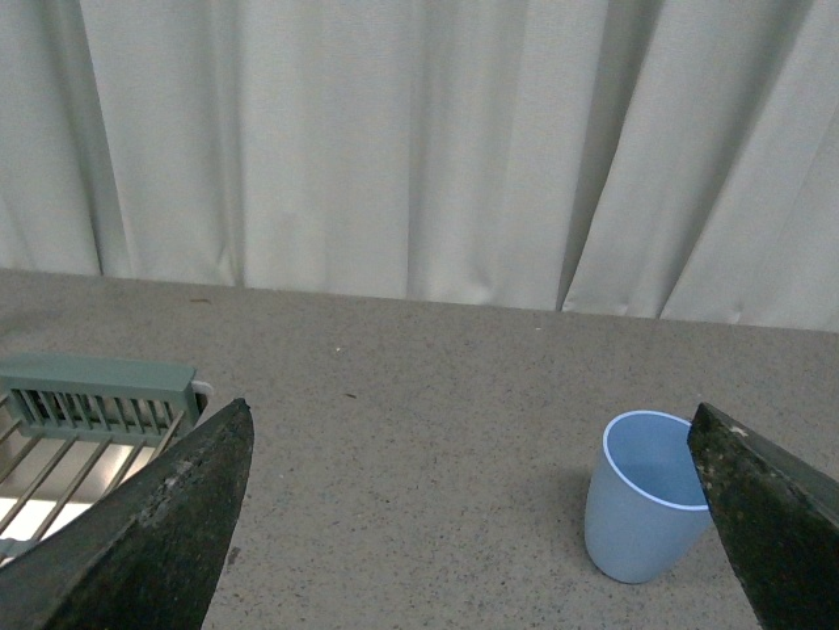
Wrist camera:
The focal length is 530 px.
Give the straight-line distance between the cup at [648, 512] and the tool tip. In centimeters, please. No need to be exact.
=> 25 centimeters
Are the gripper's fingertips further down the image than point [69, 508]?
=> no
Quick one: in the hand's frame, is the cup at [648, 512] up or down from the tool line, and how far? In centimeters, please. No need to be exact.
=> down 18 centimeters
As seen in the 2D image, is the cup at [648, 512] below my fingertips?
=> yes
